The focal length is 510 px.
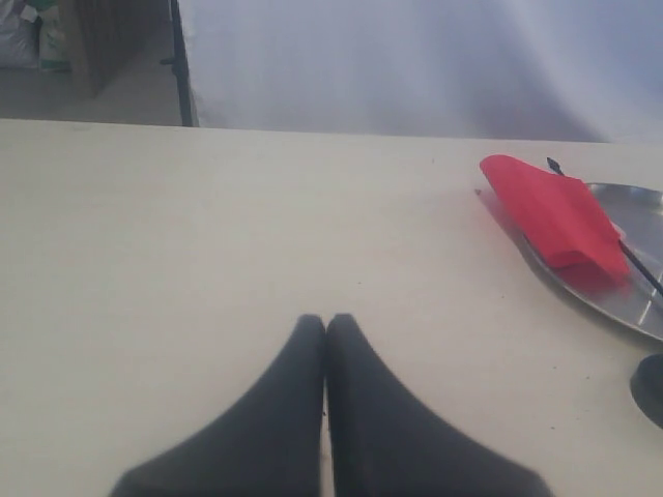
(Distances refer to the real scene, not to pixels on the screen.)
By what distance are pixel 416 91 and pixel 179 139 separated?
1.243 ft

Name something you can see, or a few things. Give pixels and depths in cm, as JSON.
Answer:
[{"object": "tray", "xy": [632, 300], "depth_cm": 41.5}, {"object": "red flag", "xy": [551, 215], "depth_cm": 45.1}]

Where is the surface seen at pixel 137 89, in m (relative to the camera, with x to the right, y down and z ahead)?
(-0.922, -0.652, 2.463)

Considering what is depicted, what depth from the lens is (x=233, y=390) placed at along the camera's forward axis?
32.5cm

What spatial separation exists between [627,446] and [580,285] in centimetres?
14.3

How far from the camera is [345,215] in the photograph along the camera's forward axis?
1.681 ft

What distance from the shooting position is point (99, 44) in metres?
2.493

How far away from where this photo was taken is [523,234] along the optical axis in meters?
0.477

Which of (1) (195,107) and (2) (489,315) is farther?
(1) (195,107)

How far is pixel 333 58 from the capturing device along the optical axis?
0.779 metres

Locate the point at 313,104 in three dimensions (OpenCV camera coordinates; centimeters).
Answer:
(-2.6, -19.4, 81.3)

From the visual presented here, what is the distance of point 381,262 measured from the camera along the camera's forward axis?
0.450m

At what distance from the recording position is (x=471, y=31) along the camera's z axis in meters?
0.764

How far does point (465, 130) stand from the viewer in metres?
0.843

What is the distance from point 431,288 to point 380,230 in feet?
0.299

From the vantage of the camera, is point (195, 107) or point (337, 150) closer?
point (337, 150)

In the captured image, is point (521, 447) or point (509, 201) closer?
point (521, 447)

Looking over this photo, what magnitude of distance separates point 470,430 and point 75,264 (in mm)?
331
